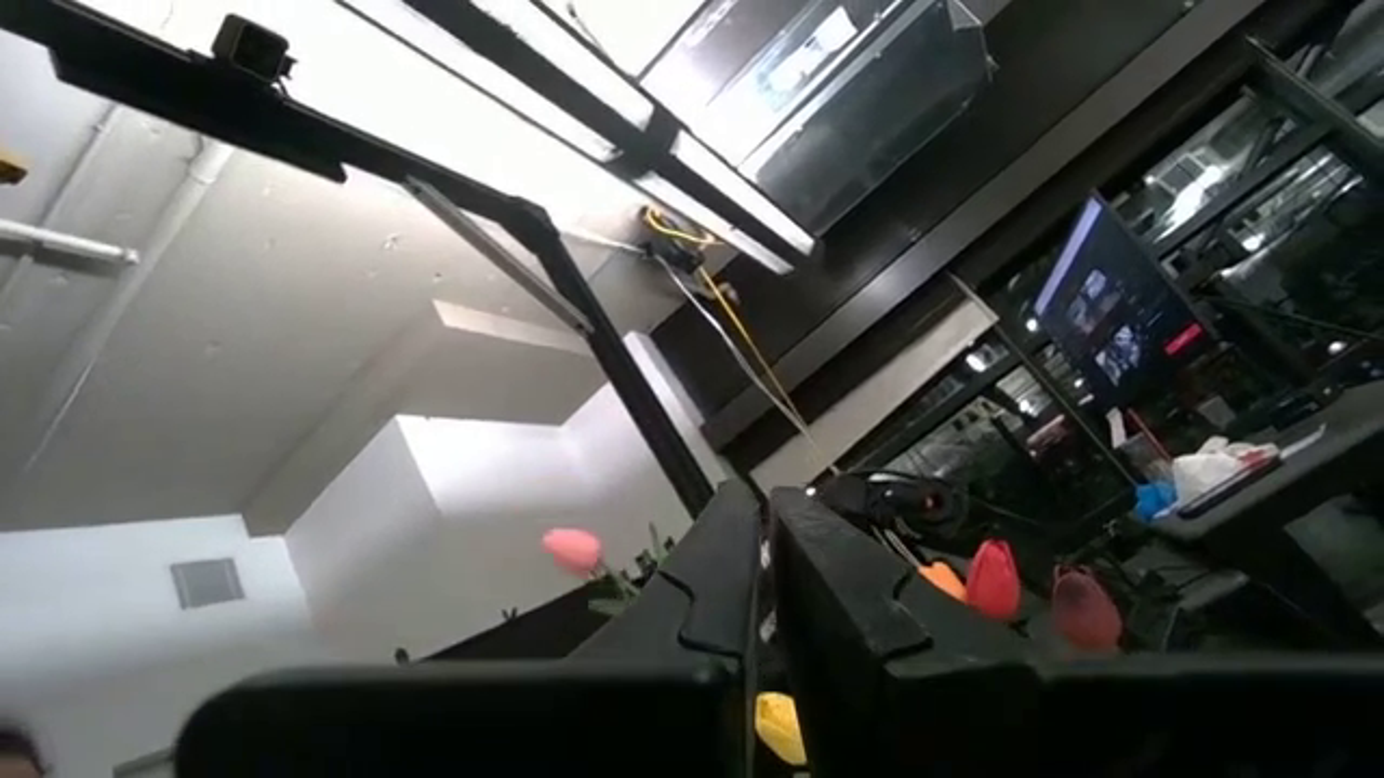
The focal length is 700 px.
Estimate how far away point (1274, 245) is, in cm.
314.1
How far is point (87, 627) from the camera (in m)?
2.76
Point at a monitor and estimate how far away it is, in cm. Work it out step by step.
Location: (1121, 323)
Opposite edges: (1065, 249), (1164, 379)
Size in the image = sqrt((1164 - 1065)^2 + (379 - 249)^2) = 163 px
Actual size ≈ 30.7 cm
Depth = focal length * actual size / size in the image = 700 * 30.7 / 163 = 131.8 cm
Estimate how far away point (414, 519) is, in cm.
327.5
